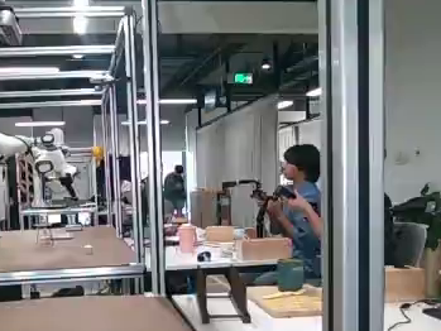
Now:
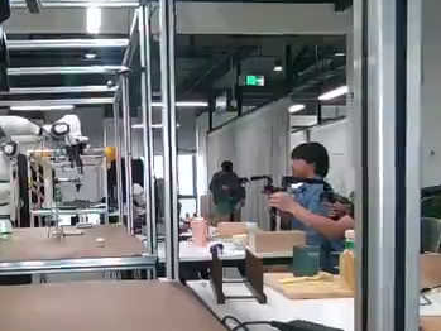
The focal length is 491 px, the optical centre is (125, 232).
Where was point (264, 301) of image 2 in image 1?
[248, 320]
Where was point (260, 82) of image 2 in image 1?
[249, 80]
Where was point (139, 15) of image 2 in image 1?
[124, 25]
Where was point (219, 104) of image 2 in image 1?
[208, 101]
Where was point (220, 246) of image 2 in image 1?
[207, 254]
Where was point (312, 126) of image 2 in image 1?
[301, 122]
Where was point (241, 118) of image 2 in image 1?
[231, 114]
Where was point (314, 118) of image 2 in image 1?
[302, 113]
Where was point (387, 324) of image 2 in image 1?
out of view
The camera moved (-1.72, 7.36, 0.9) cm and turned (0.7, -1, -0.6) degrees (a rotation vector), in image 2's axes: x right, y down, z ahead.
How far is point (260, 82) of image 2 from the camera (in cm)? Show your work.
Same point in image 1: (249, 80)
Lens distortion: small
With the camera's turn undone = (249, 80) rotated by (-0.7, 1, 0.6) degrees = (259, 87)
Shift in y = 87 - 82 = 5 px, too small to triangulate
Depth by eye ≈ 634.9 cm
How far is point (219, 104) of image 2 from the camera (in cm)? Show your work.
Same point in image 1: (208, 101)
Lens distortion: small
With the camera's turn undone = (208, 101) rotated by (-0.7, 1, 0.6) degrees = (218, 108)
Shift in y = 108 - 104 = 4 px, too small to triangulate
Depth by eye ≈ 641.0 cm
